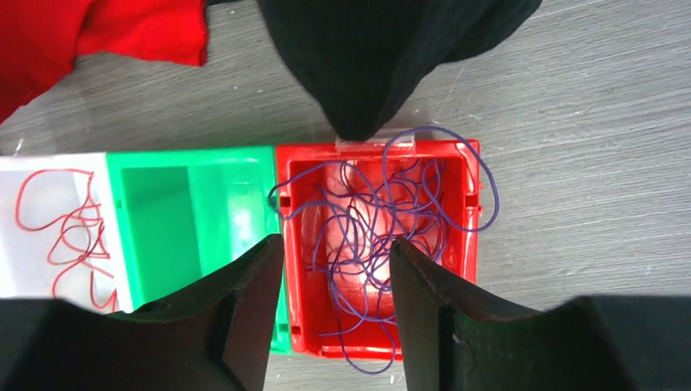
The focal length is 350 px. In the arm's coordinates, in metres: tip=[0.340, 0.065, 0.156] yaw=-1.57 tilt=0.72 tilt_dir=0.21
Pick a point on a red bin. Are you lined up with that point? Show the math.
Red bin: pixel (468, 244)
Spot straight below the gripper: (367, 192)
Error right in the image ≈ 0.068 m
Error up in the image ≈ -0.019 m
Image right, in the arm's axes = (cos(yaw), sin(yaw)) = (cos(-1.57), sin(-1.57)) = (0.001, -1.000)
Image up, in the arm's axes = (-sin(yaw), cos(yaw)) = (1.000, 0.001)
Move = error right × image right + error up × image up = 0.068 × (0.001, -1.000) + (-0.019) × (1.000, 0.001) = (-0.019, -0.068) m
Target = tip + move = (0.340, 0.065) + (-0.019, -0.068) = (0.321, -0.003) m
Distance to move = √((-0.019)² + (-0.068)²) = 0.071 m
Lined up (within 0.02 m)? 0.071 ≥ 0.02, so no
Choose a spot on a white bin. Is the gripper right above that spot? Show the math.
White bin: pixel (33, 163)
Spot straight below the gripper: (367, 192)
Error right in the image ≈ -0.230 m
Error up in the image ≈ 0.025 m
Image right, in the arm's axes = (cos(yaw), sin(yaw)) = (cos(-1.57), sin(-1.57)) = (0.001, -1.000)
Image up, in the arm's axes = (-sin(yaw), cos(yaw)) = (1.000, 0.001)
Move = error right × image right + error up × image up = -0.230 × (0.001, -1.000) + 0.025 × (1.000, 0.001) = (0.025, 0.230) m
Target = tip + move = (0.340, 0.065) + (0.025, 0.230) = (0.365, 0.295) m
Distance to move = √(0.025² + 0.230²) = 0.231 m
Lined up (within 0.02 m)? 0.231 ≥ 0.02, so no
